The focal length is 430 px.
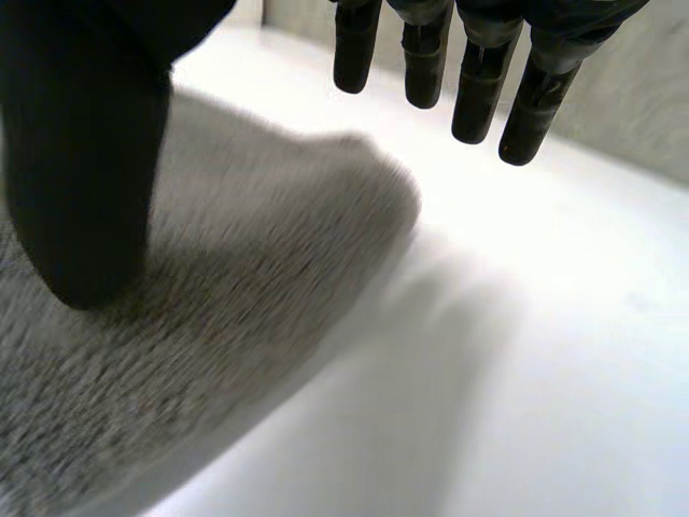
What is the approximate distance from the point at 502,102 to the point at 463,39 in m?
0.109

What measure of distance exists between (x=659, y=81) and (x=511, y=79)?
0.560 feet

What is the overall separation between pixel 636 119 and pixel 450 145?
244mm

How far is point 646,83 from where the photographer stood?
493mm

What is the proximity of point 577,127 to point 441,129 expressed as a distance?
196 millimetres

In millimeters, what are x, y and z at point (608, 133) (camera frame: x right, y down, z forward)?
(340, -155, 534)

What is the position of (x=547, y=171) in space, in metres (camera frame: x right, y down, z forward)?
(0.225, -0.090, 0.459)

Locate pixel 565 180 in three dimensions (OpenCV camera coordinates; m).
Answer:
(0.239, -0.079, 0.447)

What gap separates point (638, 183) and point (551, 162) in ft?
0.337

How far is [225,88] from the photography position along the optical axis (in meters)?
0.498

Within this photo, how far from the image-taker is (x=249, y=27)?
80.3cm

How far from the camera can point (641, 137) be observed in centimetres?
51.4

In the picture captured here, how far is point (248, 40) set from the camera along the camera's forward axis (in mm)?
717

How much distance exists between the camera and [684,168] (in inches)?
19.54

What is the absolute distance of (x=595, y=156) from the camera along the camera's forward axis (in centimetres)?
53.3

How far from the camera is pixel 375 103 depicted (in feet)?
1.804

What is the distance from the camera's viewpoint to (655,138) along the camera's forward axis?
19.87 inches
